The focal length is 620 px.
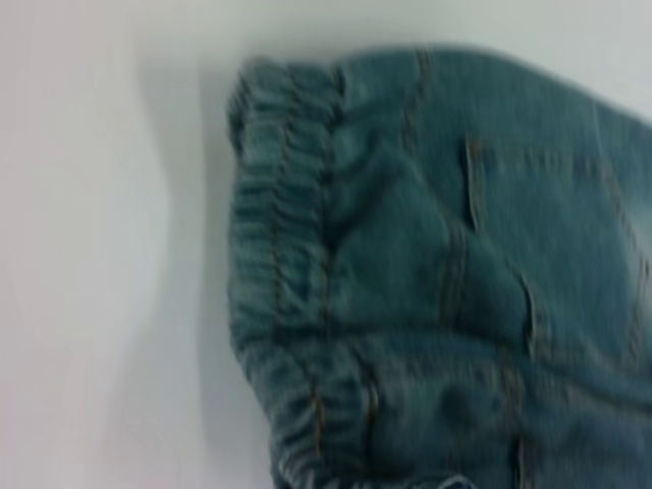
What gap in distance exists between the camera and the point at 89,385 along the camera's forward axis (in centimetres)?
20.7

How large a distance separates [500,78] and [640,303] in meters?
0.144

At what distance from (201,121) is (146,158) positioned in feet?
0.094

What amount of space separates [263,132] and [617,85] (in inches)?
10.40

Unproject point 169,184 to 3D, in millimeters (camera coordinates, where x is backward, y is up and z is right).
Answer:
(-236, 24, -57)

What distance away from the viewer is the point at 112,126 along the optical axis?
23.1 centimetres

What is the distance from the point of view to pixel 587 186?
351mm

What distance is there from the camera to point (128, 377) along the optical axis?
21.4cm

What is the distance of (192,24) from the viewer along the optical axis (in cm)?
25.7

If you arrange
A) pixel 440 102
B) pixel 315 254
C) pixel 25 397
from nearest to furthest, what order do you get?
pixel 25 397 < pixel 315 254 < pixel 440 102

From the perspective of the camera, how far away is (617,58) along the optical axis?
40.2 centimetres

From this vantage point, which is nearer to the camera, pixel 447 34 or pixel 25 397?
pixel 25 397

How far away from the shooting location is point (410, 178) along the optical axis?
274 millimetres

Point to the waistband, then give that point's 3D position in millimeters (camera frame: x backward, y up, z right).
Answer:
(285, 285), at (-238, -15, -13)

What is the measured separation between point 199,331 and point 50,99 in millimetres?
98

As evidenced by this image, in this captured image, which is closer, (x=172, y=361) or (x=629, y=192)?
(x=172, y=361)

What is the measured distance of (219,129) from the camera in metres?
0.252

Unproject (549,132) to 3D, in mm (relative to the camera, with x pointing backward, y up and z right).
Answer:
(-346, 63, 127)
